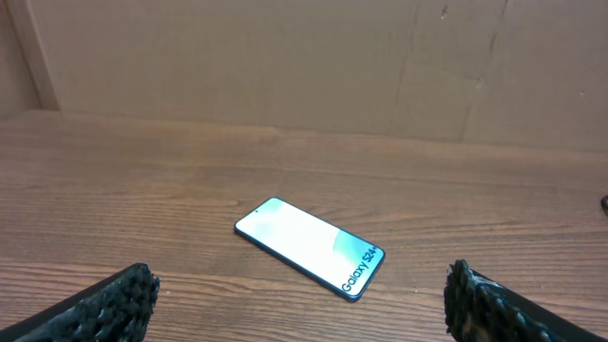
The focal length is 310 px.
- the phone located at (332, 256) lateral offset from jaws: right: 1.2 in
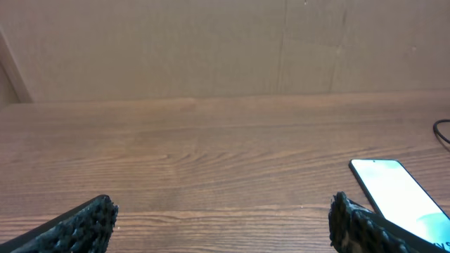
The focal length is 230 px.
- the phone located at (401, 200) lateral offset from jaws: right: 9.0 in
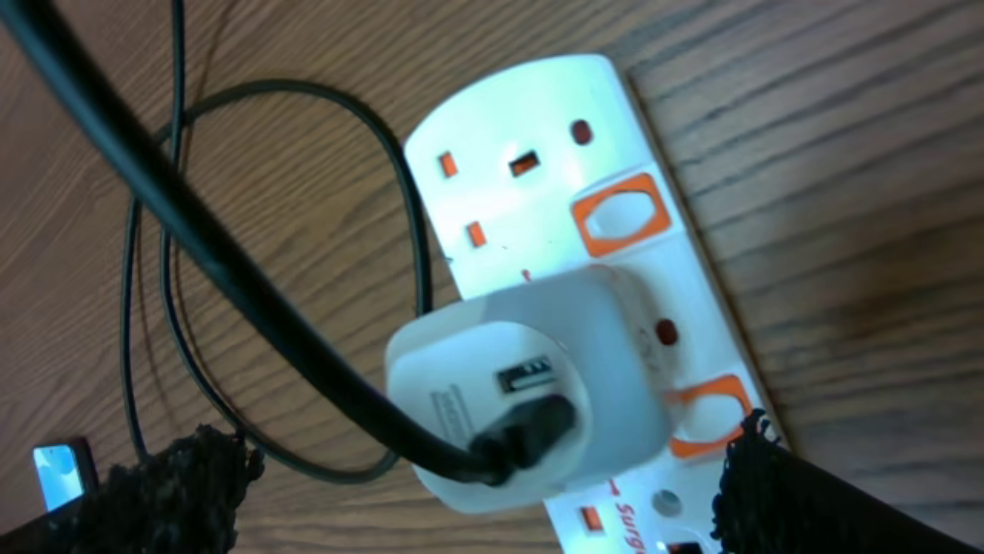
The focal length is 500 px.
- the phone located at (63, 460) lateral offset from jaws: left: 11.8 in
